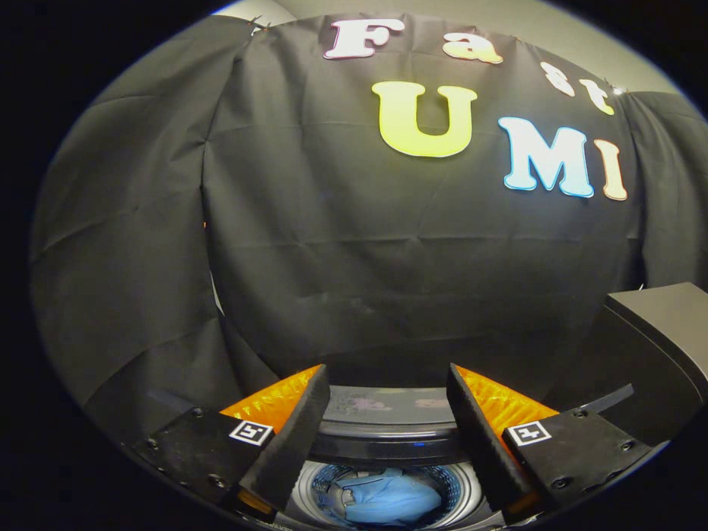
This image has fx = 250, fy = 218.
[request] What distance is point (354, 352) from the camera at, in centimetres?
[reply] around 77.1 cm
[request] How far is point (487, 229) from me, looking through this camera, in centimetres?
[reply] around 66.3 cm
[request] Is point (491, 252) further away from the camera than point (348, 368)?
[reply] no
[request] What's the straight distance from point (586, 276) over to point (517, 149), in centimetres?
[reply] around 59.3 cm
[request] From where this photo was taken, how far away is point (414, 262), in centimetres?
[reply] around 71.0 cm
